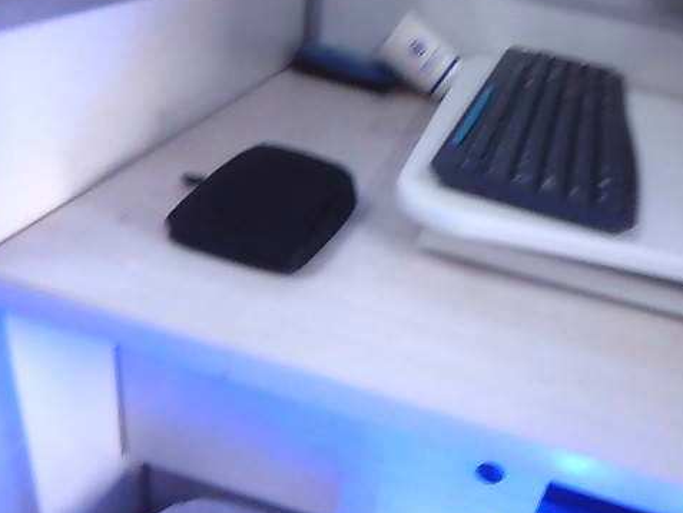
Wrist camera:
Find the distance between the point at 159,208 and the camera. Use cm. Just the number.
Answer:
49.1
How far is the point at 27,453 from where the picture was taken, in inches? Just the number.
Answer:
20.4
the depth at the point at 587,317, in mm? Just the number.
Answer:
444
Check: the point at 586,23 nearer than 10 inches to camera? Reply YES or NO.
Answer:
NO.
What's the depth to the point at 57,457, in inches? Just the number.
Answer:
22.1
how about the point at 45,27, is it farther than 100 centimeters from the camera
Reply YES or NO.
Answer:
NO.
